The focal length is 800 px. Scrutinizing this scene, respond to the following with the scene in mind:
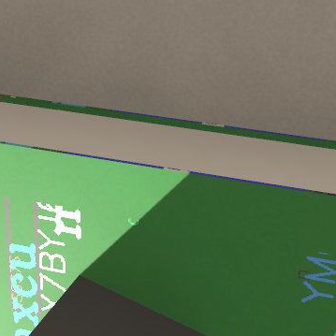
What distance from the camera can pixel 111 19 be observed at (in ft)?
0.56

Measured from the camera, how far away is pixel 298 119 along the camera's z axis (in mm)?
166

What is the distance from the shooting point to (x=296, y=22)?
0.16m

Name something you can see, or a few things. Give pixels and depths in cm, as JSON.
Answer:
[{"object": "book", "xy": [171, 230], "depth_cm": 15.3}]

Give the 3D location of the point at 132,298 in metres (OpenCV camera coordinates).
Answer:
(-0.007, 0.027, 0.162)

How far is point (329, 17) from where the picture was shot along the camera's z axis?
0.16m

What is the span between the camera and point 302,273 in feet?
0.49

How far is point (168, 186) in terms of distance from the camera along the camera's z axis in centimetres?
15.0

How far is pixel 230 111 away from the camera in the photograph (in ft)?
0.56

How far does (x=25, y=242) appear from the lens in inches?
6.52

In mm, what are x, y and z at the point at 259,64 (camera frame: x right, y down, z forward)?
(19, -21, 164)
